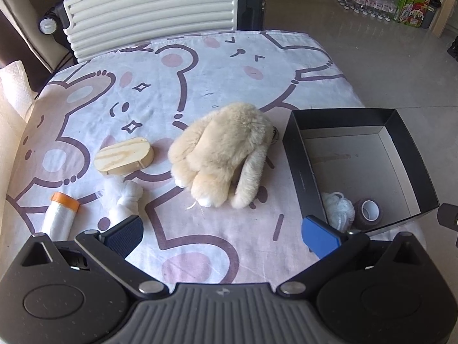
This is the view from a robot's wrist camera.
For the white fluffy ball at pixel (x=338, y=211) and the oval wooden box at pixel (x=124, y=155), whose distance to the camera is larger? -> the oval wooden box
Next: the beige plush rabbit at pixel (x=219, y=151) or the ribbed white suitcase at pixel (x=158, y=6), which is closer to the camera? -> the beige plush rabbit
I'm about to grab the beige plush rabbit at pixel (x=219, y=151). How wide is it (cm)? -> approximately 12.1 centimetres
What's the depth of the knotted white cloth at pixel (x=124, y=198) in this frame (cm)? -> approximately 29.1 centimetres
